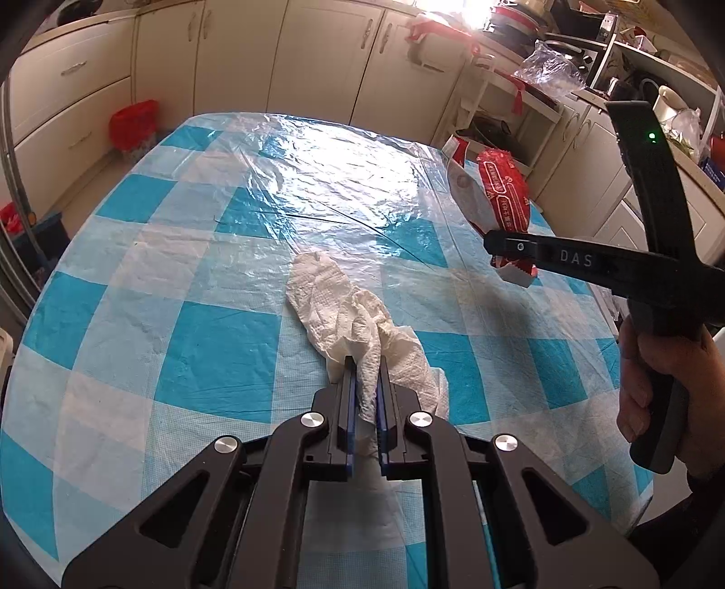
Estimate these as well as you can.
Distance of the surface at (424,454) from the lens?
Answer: 0.07m.
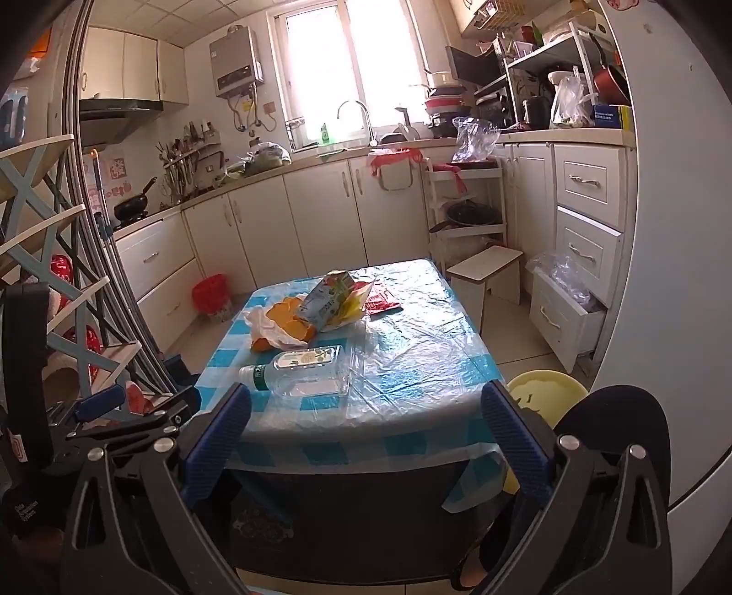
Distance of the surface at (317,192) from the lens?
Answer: 1.43m.
